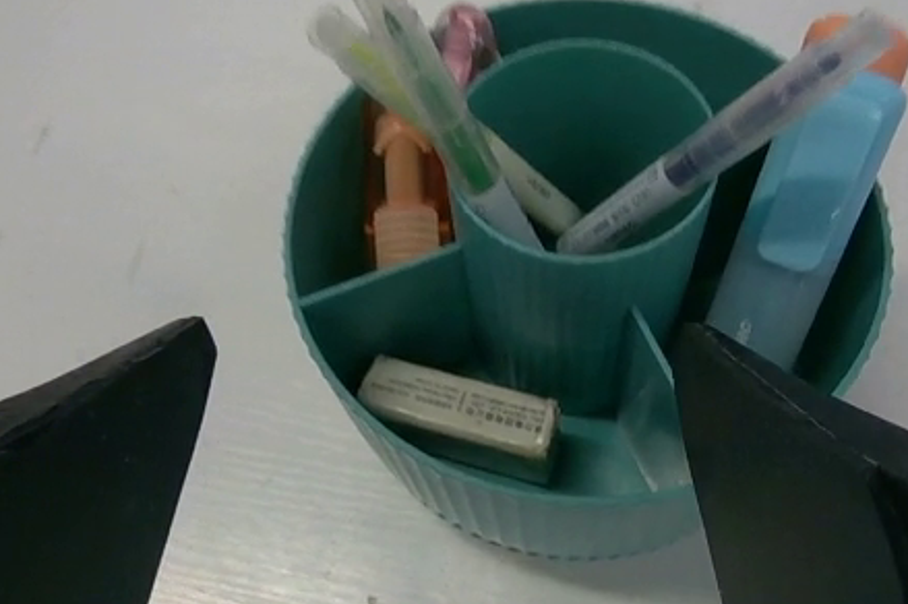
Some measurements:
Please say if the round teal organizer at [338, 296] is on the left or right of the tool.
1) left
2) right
1) left
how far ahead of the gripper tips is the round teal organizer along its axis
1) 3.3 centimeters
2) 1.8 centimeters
1) 3.3 centimeters
